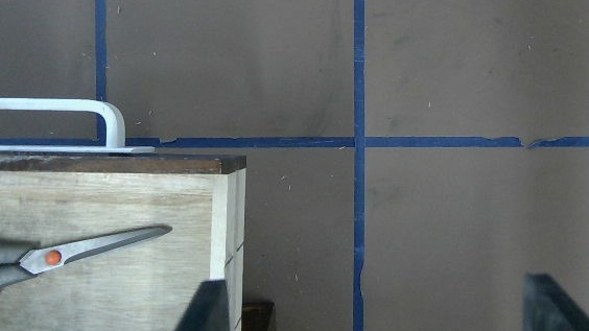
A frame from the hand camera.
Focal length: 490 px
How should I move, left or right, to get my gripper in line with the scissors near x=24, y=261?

Hmm, left.

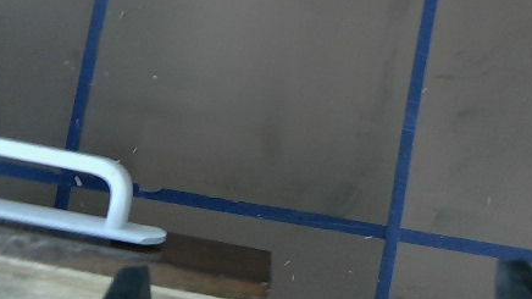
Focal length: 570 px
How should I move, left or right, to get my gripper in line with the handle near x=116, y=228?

Hmm, left.

